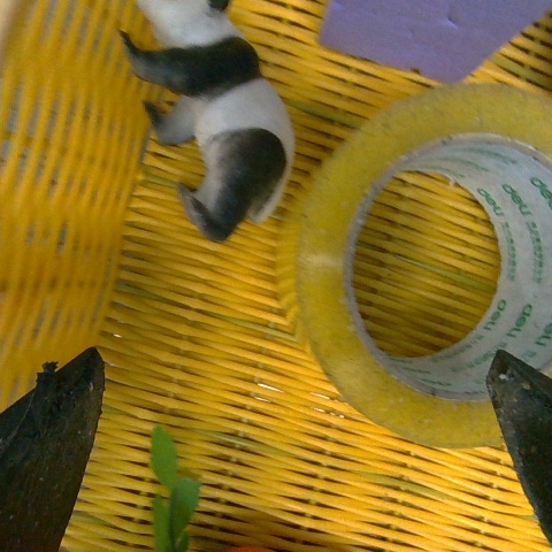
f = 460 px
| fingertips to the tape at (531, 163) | right by 3.0 inches; up by 1.1 inches; forward by 2.4 inches |
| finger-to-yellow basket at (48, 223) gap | 3.5 inches |
